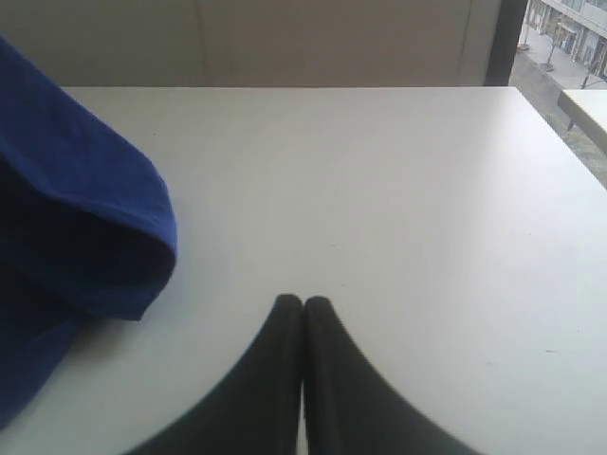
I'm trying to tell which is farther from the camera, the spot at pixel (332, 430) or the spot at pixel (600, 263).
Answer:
the spot at pixel (600, 263)
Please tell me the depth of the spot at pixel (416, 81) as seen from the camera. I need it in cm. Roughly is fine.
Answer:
116 centimetres
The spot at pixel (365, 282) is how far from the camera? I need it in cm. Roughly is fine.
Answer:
37 centimetres
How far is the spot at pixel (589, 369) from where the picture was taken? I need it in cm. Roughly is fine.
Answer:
30 centimetres
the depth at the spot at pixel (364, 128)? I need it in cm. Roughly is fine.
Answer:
60 centimetres
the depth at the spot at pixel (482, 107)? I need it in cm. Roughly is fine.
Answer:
66 centimetres
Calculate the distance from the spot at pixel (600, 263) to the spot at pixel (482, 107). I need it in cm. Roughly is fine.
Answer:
33 centimetres
